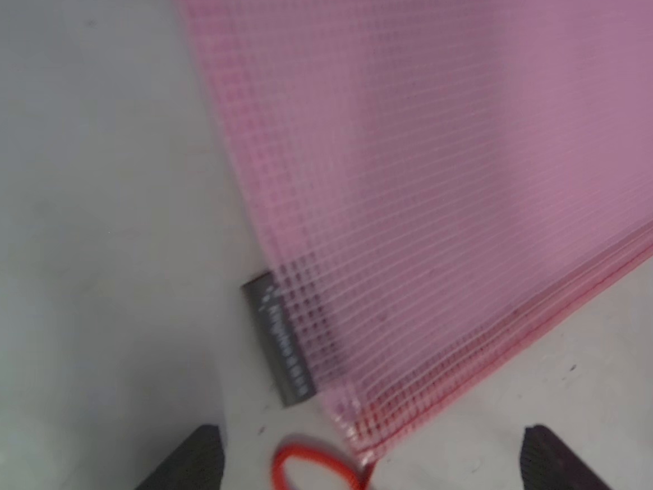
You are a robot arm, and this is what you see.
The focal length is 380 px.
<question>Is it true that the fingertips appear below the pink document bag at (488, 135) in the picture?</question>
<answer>yes</answer>
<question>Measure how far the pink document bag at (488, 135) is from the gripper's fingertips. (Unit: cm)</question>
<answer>around 9.2 cm</answer>
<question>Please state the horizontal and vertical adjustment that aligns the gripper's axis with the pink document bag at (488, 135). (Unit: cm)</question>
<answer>right by 3.5 cm, then up by 6.0 cm</answer>
